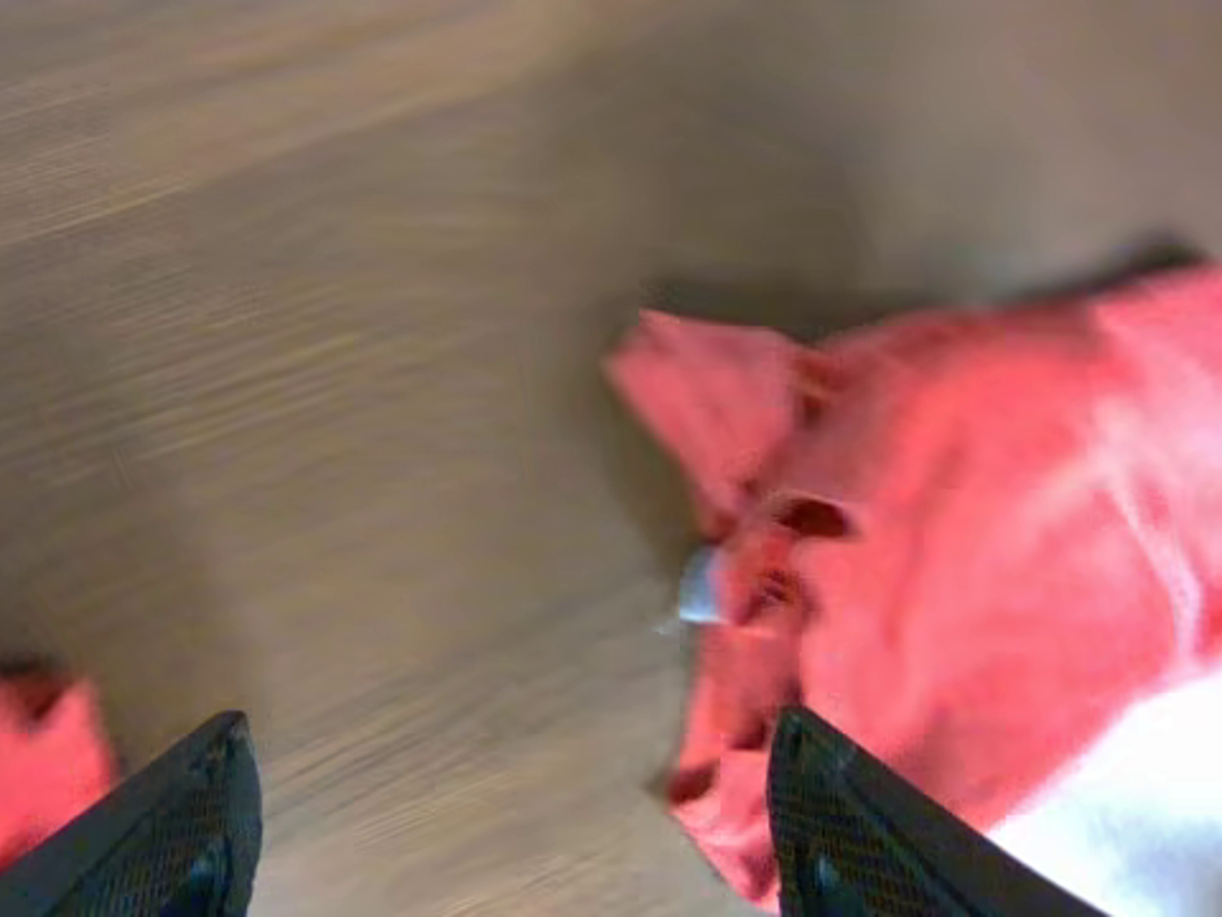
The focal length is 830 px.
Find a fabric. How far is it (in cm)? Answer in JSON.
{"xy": [1011, 487], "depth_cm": 34.8}
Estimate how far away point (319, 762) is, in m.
0.35
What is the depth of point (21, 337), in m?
0.34
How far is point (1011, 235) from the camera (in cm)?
39.8
